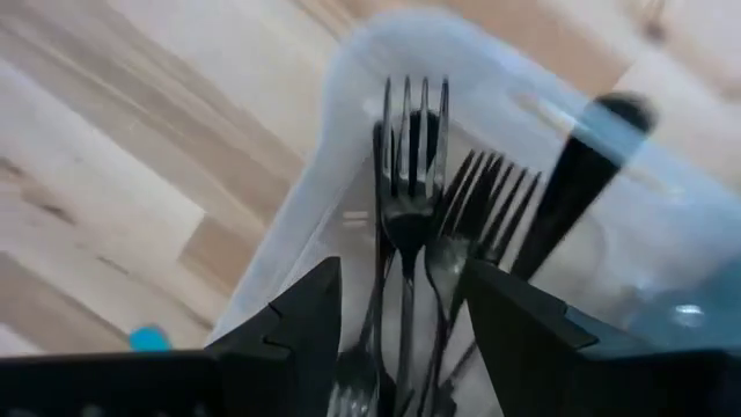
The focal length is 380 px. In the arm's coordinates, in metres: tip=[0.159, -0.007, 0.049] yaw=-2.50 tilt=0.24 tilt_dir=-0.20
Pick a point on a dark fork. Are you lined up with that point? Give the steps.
Dark fork: pixel (412, 183)
Spot straight below the gripper: (422, 229)
Offset right in the picture ≈ -0.004 m
Offset up in the picture ≈ 0.019 m
Picture right, in the arm's axes = (cos(yaw), sin(yaw)) = (cos(-2.50), sin(-2.50)) = (-0.801, -0.598)
Picture up, in the arm's axes = (-sin(yaw), cos(yaw)) = (0.598, -0.801)
Move = offset right × picture right + offset up × picture up = -0.004 × (-0.801, -0.598) + 0.019 × (0.598, -0.801) = (0.015, -0.013) m
New position = tip + move = (0.159, -0.007) + (0.015, -0.013) = (0.174, -0.020) m
Length of the move = √(0.015² + (-0.013)²) = 0.01985 m
Lined up (within 0.02 m)? 0.01985 < 0.02, so yes
